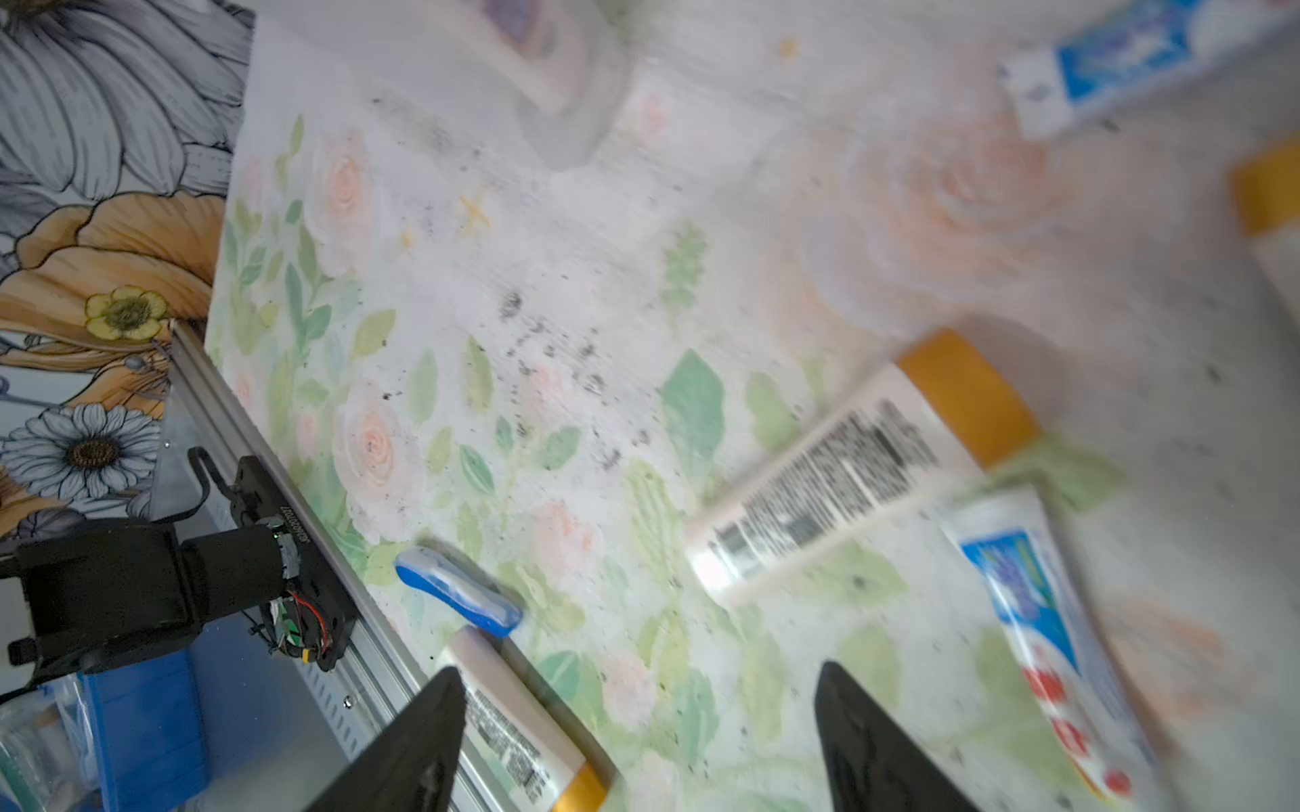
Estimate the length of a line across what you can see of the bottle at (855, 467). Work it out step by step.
Physical span ~ 13.1 cm
Edges: (694, 570), (1001, 375)
Apparent span = sqrt((1001 - 694)**2 + (570 - 375)**2) = 364 px
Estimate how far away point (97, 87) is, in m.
0.37
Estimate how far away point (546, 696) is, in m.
0.27
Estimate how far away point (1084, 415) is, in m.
0.14
